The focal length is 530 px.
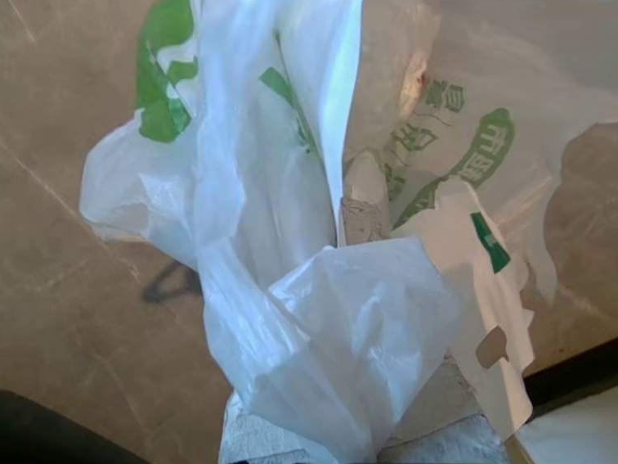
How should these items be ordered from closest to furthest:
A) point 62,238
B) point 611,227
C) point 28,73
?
point 28,73
point 62,238
point 611,227

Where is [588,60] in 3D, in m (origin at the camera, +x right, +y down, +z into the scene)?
(0.204, -0.125, 0.395)

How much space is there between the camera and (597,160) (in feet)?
1.536

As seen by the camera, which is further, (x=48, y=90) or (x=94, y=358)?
(x=94, y=358)

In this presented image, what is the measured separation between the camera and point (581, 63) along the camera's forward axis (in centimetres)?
39.5

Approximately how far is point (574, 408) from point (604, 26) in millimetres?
335

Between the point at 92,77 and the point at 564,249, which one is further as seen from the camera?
the point at 564,249

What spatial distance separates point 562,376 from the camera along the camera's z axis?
53.2cm

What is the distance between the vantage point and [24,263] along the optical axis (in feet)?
1.391

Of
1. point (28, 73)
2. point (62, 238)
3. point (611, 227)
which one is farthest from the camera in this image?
point (611, 227)

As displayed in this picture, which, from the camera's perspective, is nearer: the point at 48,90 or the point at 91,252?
the point at 48,90

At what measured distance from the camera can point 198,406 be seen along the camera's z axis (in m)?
0.498

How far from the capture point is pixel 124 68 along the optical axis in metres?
0.385

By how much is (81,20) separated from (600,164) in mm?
437

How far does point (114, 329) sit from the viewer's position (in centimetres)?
45.7

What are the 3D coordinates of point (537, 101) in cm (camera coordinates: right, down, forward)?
(16.7, -9.6, 39.6)

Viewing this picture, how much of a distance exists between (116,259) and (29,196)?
0.272 ft

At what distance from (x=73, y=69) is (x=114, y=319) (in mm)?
208

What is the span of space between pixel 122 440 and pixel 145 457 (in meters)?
0.031

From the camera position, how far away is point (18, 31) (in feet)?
1.203

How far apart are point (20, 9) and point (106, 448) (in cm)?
39.4

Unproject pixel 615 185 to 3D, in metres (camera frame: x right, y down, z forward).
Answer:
(0.272, -0.041, 0.481)

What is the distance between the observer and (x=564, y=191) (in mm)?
475
